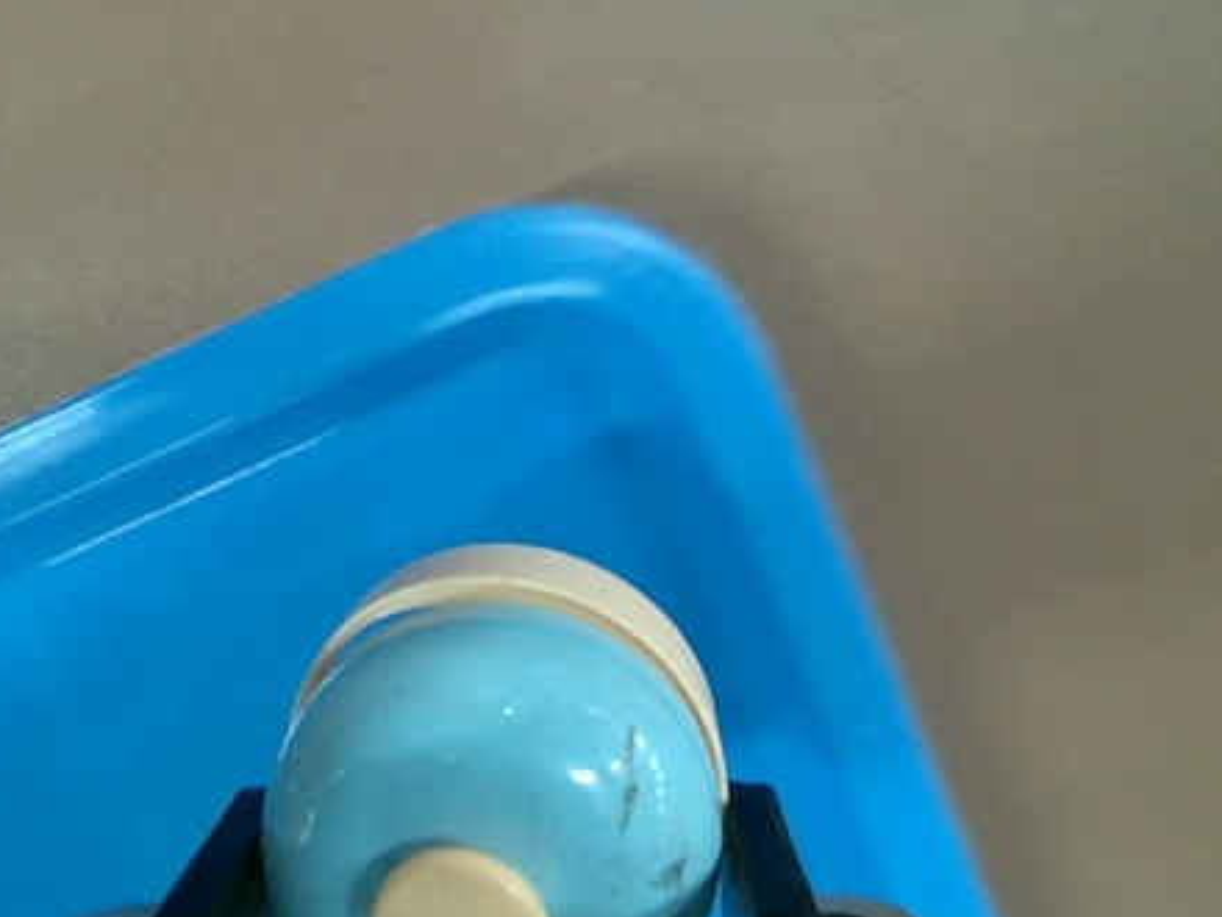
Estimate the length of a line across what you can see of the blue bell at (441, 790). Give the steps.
True size ≈ 5.5 cm
Edges: (283, 738), (718, 883)
Apparent size = sqrt((718 - 283)^2 + (883 - 738)^2) = 459 px
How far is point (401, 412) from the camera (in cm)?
19.0
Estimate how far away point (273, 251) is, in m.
0.19
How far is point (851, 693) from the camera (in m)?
0.18
